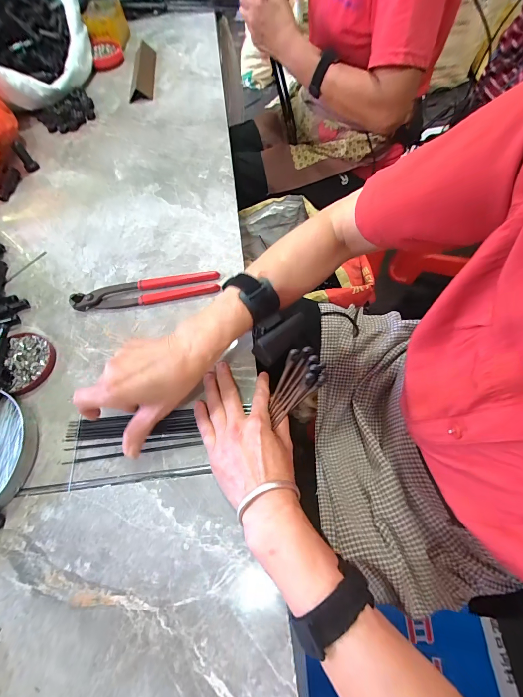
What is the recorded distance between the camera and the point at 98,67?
0.681 m

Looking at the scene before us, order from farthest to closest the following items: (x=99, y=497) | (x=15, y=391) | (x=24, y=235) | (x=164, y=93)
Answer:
(x=164, y=93) > (x=24, y=235) > (x=15, y=391) > (x=99, y=497)

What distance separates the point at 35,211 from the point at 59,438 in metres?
0.398

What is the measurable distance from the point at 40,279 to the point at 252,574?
0.477m

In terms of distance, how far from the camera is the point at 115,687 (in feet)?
0.823

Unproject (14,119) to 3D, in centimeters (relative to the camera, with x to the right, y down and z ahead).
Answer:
(-46.1, -42.7, 55.7)

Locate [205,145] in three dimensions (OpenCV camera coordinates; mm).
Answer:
(-103, -373, 550)

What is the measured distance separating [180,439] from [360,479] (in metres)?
0.277

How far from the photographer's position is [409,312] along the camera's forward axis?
123.3cm

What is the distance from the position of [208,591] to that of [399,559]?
251mm

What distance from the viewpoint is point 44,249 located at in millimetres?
465

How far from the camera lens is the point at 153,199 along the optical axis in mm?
505

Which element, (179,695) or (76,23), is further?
(76,23)

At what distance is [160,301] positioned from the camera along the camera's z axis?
412mm

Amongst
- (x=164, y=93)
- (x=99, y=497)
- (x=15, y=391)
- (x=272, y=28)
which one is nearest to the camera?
(x=99, y=497)

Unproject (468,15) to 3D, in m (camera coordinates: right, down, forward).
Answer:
(1.016, -1.637, 1.469)

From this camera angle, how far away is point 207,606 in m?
0.273

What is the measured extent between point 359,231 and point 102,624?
0.441 metres

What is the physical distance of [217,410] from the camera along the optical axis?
0.324 meters

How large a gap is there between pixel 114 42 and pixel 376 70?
0.619 metres

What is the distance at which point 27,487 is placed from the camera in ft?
1.053

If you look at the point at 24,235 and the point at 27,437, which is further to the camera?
the point at 24,235
